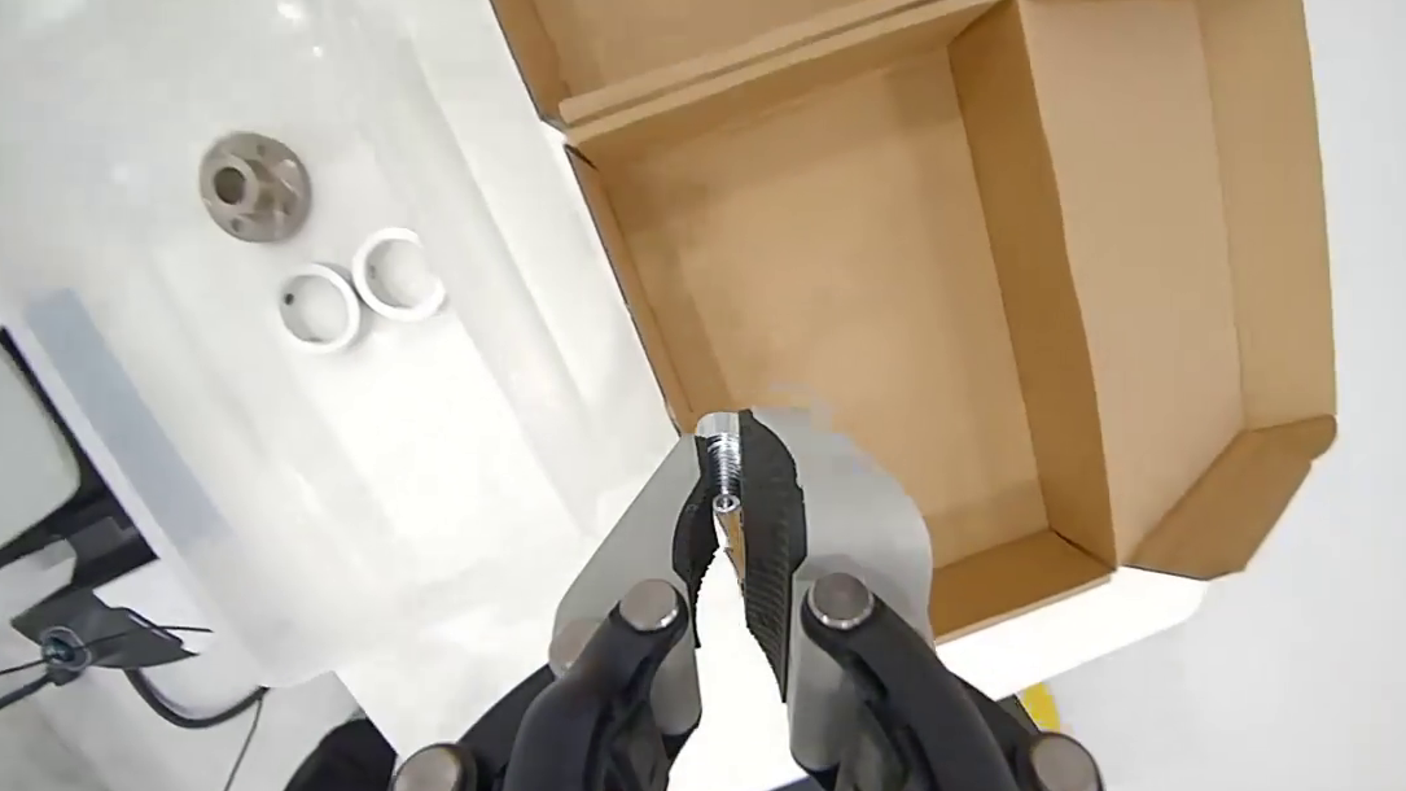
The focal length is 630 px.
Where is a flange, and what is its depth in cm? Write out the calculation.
Position in the image: (252, 183)
Edge pixels: (255, 132), (255, 243)
Span in pixels = 243 − 132 = 111 px
True span ≈ 5.6 cm
Depth = focal length × true span / span in pixels = 630 × 5.6 / 111 = 31.8 cm
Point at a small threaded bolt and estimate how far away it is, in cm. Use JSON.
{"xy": [718, 436], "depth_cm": 12.9}
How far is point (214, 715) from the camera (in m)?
1.06
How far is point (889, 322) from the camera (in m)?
0.37
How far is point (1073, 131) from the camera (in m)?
0.30
